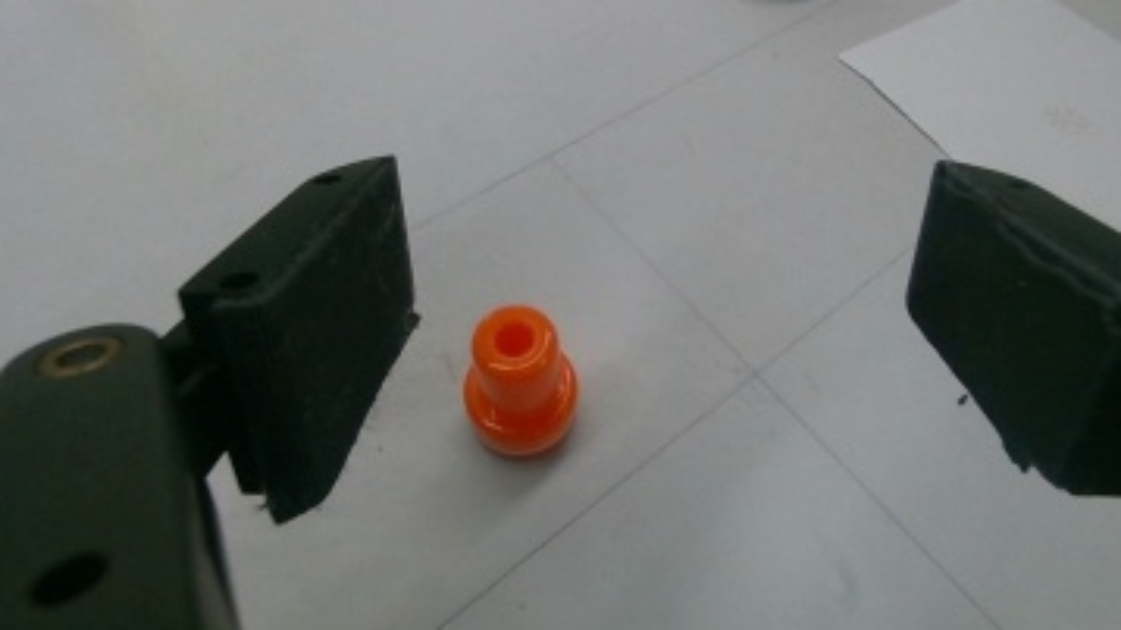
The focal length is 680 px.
Prompt: distance camera the small orange peg
Give it in mm. Leave out the unit.
Response: 137

Prompt: What's the small orange peg's width? Give it in mm. Leave out the unit.
Response: 25

